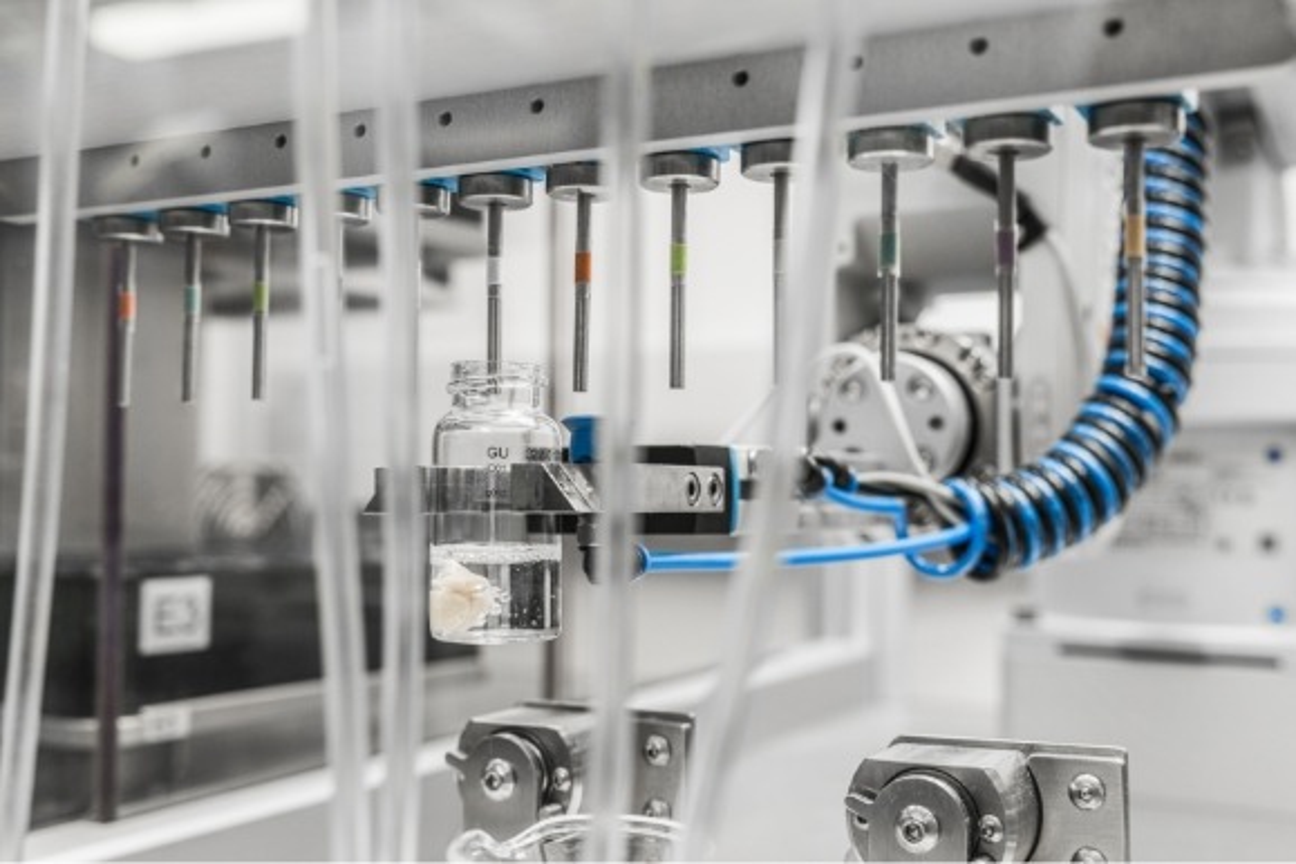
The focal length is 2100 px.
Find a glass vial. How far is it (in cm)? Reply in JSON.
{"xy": [482, 518], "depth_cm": 59.0}
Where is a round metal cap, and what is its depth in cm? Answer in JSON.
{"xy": [1135, 124], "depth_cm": 55.4}
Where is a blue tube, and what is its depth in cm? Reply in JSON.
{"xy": [806, 553], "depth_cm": 63.8}
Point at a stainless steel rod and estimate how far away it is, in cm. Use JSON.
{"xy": [1006, 310], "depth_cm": 60.3}
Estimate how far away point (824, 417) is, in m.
0.773
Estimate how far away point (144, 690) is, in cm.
94.2
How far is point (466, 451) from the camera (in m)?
0.606
